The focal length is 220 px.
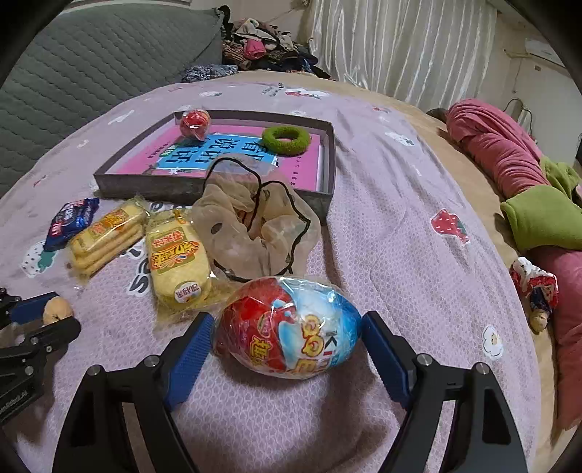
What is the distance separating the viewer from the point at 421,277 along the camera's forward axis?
172 millimetres

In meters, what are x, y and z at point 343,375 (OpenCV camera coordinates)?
(0.033, 0.073, 0.118)

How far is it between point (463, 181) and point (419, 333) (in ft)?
1.441

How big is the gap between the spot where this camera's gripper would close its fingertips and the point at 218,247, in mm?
61

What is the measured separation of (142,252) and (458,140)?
0.933 meters

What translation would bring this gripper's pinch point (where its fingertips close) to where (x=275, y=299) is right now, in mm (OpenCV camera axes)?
(-7, -17, -35)

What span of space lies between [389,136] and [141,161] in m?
0.483

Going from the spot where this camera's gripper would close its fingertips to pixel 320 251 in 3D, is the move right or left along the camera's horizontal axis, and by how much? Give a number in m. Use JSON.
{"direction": "right", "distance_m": 0.026}

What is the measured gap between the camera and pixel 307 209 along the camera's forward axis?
0.534 feet

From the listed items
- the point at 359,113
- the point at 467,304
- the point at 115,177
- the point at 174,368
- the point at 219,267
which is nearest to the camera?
the point at 174,368

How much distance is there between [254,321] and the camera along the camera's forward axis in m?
0.090

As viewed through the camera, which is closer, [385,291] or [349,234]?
[385,291]

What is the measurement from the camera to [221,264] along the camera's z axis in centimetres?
13.4

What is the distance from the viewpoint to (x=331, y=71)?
1.685m

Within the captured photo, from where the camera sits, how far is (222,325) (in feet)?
0.332

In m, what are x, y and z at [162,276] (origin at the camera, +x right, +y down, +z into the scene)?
(-0.077, 0.013, 0.119)

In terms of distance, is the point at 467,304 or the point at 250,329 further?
the point at 467,304

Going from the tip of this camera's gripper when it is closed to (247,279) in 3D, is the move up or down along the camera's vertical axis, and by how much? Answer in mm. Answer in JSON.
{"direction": "up", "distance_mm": 22}

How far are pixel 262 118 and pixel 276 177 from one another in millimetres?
256

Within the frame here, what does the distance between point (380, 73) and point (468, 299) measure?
2581 mm

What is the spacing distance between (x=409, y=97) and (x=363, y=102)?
6.594 ft

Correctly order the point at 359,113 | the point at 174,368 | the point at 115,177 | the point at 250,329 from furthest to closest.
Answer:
1. the point at 359,113
2. the point at 115,177
3. the point at 250,329
4. the point at 174,368

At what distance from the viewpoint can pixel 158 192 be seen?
0.210 metres

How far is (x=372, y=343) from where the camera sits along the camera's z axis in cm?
9.4

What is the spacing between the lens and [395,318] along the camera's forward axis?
14.5cm

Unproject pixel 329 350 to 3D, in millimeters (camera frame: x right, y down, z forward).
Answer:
(18, 42, 92)

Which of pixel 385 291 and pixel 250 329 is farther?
pixel 385 291
